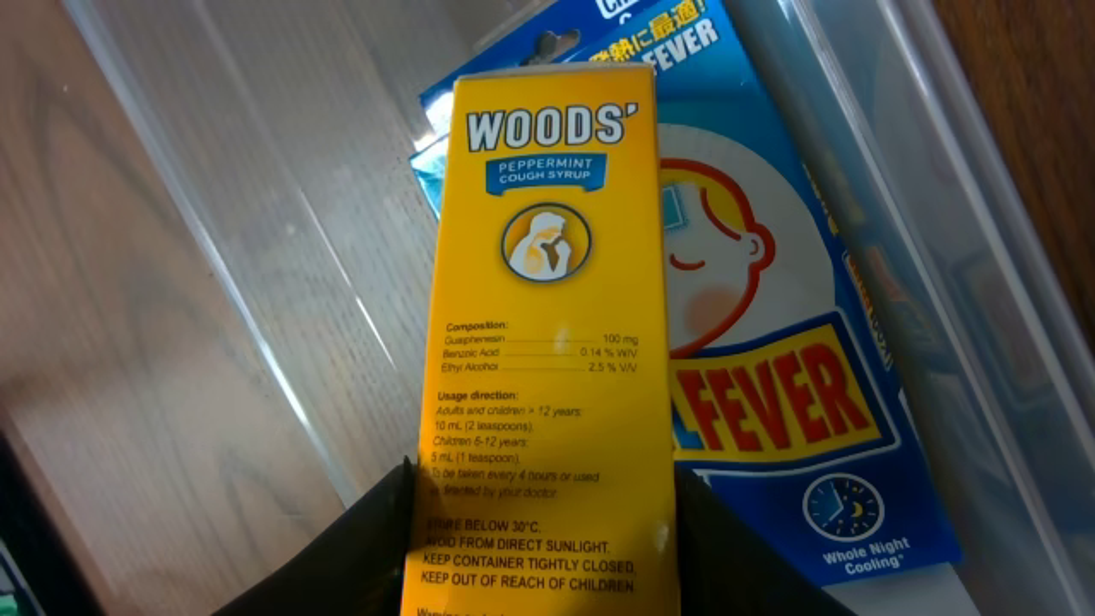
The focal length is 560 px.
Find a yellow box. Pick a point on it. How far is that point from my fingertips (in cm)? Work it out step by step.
Where the fingertips would meet: at (541, 509), depth ≈ 9.5 cm
Yellow box: at (544, 538), depth ≈ 8.0 cm
Forward = object depth - fingertip depth = 8.0 - 9.5 = -1.5 cm
Right of the fingertips ≈ 0.1 cm
Down from the fingertips ≈ -0.1 cm
Straight-line distance = sqrt(forward^2 + right^2 + down^2) = sqrt((-1.5)^2 + 0.1^2 + (-0.1)^2) = 1.5 cm
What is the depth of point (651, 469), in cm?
8.2
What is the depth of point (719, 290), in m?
0.156
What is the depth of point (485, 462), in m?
0.085
